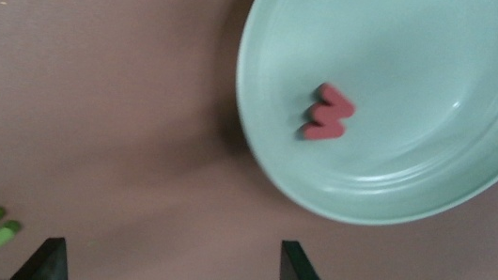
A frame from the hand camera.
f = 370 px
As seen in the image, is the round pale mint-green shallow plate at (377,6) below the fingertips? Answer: Nope.
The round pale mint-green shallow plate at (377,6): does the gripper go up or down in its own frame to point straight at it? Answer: Up.
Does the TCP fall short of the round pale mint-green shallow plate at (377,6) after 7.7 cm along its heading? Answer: Nope.
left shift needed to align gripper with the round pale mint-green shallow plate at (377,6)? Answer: Nope.
